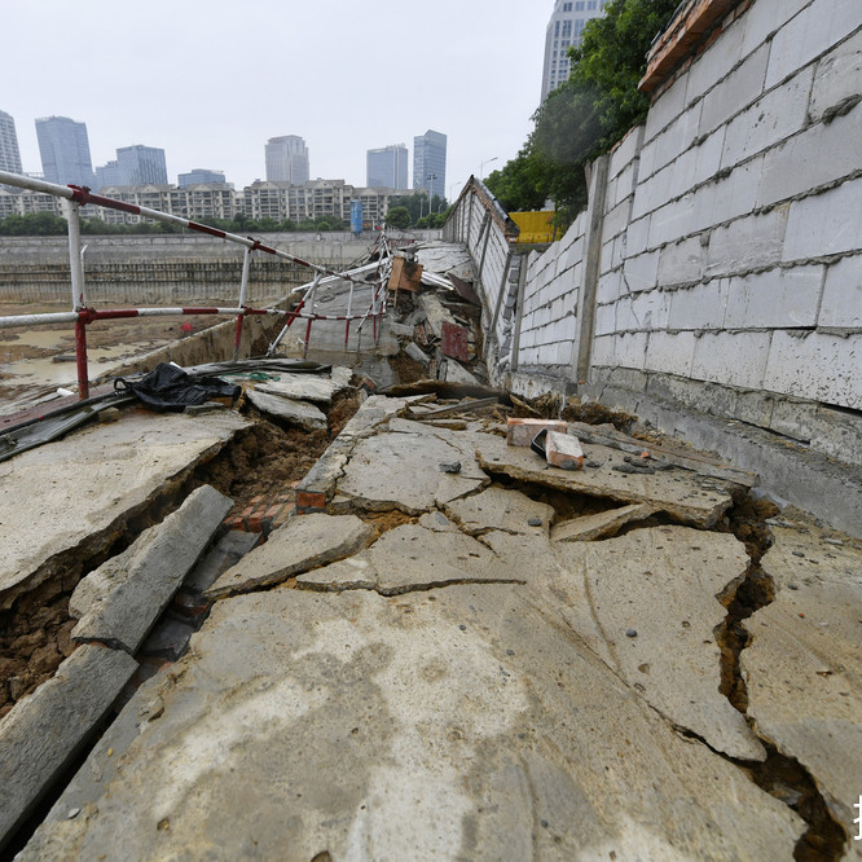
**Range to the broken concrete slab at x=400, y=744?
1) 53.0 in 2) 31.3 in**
1

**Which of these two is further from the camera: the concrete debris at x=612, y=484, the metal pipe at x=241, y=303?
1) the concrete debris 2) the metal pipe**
2

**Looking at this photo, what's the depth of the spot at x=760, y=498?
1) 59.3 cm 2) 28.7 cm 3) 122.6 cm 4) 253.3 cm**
4

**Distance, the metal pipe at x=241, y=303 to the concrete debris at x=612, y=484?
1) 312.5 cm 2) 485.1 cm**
1

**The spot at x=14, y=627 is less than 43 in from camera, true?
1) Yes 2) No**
2

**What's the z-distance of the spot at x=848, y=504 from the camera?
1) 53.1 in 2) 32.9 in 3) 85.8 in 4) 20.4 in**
3

